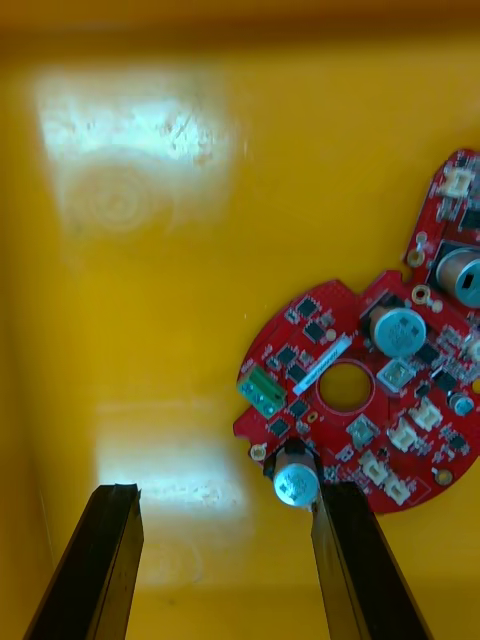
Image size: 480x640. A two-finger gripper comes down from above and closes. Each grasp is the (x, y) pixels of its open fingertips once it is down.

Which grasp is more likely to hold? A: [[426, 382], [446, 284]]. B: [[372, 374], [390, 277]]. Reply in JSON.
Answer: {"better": "B", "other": "slips"}

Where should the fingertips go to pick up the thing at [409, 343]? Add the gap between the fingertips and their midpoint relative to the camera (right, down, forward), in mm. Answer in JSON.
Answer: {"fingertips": [[383, 396], [399, 255]], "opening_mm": 50, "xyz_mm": [56, 6, 136]}

